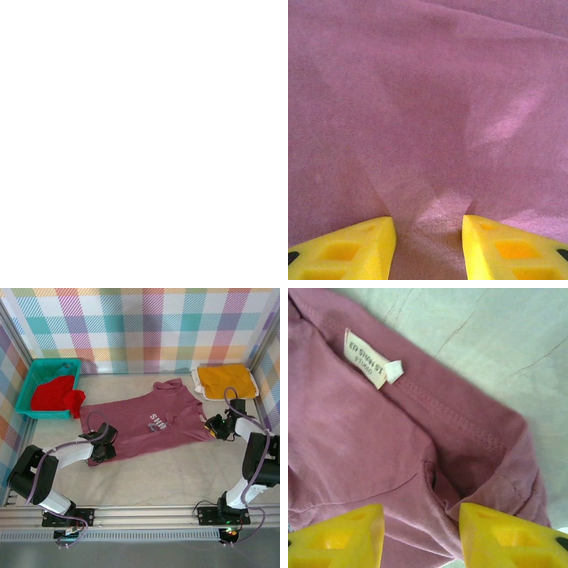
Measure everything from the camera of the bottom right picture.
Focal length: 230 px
> The point at (x=493, y=315) — depth in inches?
3.8 inches
> Report the depth value at the cream sewn label seen at (x=366, y=357). Measure in inches.
5.1 inches
> How far is the point at (x=357, y=352) from where the picture was taken in inches?
5.2 inches
> Estimate the camera's range to the point at (x=421, y=442). Measure in inches.
4.8 inches
> Estimate the distance between the camera and the point at (x=518, y=454). Measure in inches.
3.9 inches
> What is the distance between the point at (x=518, y=454) and the cream sewn label seen at (x=366, y=357), measured point to point in inches?
3.7 inches
> How far does the camera sit from the point at (x=438, y=366) in inches?
4.5 inches
